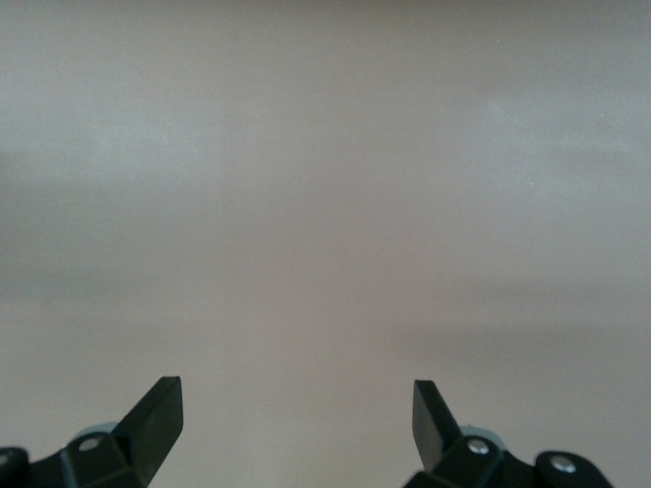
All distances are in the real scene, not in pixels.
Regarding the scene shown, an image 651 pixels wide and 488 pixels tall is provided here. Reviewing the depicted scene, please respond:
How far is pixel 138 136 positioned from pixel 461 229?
461 mm

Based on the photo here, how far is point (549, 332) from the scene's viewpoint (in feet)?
1.823

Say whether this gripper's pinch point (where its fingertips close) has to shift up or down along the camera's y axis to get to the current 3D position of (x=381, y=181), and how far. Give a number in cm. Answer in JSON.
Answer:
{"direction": "up", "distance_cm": 14.7}

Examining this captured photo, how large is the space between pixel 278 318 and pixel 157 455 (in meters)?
0.436

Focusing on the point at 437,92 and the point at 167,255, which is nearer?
the point at 437,92

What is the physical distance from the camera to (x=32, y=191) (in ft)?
1.800

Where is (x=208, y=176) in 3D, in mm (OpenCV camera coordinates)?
(-165, -95, 541)

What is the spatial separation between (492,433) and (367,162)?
1.430 ft

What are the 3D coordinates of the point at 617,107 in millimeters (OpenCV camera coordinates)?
(385, -184, 518)

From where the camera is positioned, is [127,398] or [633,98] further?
[127,398]

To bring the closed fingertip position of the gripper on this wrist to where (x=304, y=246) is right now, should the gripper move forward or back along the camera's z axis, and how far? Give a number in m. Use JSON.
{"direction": "forward", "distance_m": 0.386}

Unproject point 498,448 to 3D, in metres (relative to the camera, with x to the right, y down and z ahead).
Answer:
(0.045, 0.054, 0.103)

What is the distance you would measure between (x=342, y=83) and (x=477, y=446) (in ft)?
1.637

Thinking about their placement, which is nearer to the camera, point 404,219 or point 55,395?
point 404,219

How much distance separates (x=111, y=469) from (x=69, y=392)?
2.009 feet

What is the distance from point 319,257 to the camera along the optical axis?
1.808ft

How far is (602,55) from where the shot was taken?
511 mm

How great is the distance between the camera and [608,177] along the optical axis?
528 millimetres

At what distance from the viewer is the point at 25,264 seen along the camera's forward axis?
56.1 centimetres

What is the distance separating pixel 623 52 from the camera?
0.510 metres

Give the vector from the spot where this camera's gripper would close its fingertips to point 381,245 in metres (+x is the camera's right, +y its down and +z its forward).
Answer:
(0.085, -0.060, 0.383)

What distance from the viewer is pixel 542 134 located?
0.524 meters

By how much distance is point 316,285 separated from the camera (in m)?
0.556

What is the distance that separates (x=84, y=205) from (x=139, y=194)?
0.081 metres

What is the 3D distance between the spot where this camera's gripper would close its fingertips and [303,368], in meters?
0.425
